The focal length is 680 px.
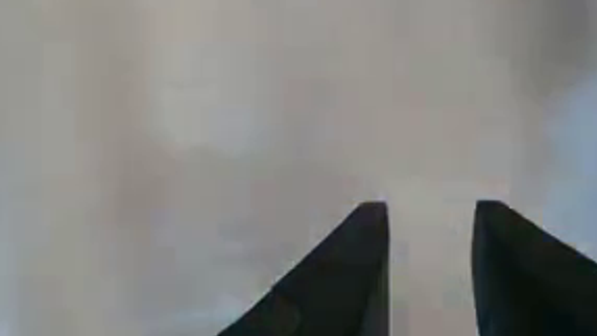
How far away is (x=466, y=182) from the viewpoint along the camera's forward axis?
225 mm

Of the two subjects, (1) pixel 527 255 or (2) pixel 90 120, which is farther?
(2) pixel 90 120

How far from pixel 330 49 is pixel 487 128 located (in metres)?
0.062

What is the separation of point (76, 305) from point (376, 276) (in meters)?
0.175

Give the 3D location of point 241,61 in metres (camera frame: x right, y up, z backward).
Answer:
(-0.020, 0.038, -0.244)

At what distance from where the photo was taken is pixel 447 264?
22.0cm

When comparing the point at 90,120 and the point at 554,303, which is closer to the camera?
the point at 554,303

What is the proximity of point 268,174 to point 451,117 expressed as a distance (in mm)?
66

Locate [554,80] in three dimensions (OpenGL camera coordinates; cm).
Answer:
(9.0, 3.1, -22.9)

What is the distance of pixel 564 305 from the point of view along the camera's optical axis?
68 millimetres

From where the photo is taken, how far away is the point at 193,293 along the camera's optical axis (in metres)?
0.227

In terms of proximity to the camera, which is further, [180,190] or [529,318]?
[180,190]

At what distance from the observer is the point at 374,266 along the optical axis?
80mm

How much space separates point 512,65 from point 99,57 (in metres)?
0.148

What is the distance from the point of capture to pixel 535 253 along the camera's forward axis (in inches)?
3.23

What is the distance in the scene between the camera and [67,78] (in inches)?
9.86

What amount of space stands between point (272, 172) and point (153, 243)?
0.045 metres

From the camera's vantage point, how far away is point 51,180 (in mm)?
242

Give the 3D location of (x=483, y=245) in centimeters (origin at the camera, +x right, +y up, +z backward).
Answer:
(2.6, -1.1, -9.5)

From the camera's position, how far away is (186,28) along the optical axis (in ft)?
0.818

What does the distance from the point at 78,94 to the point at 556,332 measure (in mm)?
211
